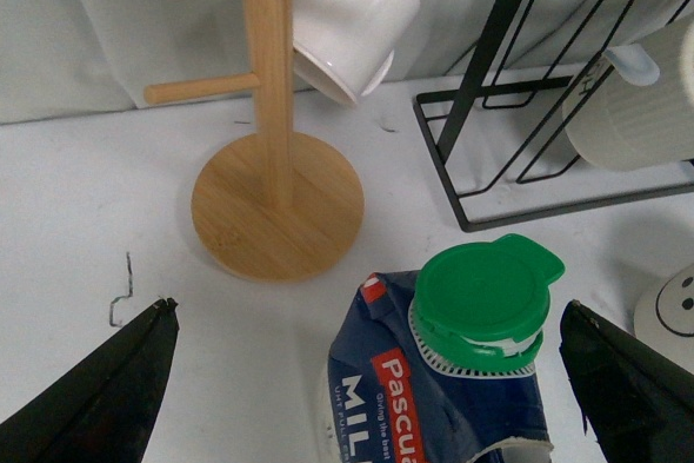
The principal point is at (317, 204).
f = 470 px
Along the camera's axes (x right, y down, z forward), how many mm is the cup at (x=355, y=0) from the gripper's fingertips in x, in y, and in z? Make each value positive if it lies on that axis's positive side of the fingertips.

[10, -123, 131]

